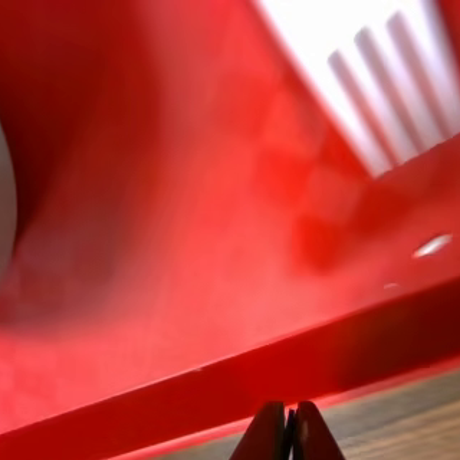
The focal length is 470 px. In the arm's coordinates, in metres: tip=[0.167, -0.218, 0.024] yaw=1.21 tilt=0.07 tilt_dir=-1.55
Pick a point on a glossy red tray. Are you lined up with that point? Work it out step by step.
Glossy red tray: at (220, 288)
Spot straight below the gripper: (297, 332)
Offset right in the image ~ -0.019 m
Offset up in the image ~ 0.012 m
Image right, in the arm's axes = (cos(yaw), sin(yaw)) = (cos(1.21), sin(1.21)) = (0.353, 0.936)
Image up, in the arm's axes = (-sin(yaw), cos(yaw)) = (-0.936, 0.353)
Move = offset right * image right + offset up * image up = -0.019 * (0.353, 0.936) + 0.012 * (-0.936, 0.353) = (-0.018, -0.014) m
Goal = tip + move = (0.167, -0.218) + (-0.018, -0.014) = (0.149, -0.232) m
Distance to move = sqrt((-0.018)**2 + (-0.014)**2) = 0.023 m
Lined up (within 0.02 m)? 0.023 >= 0.02, so no
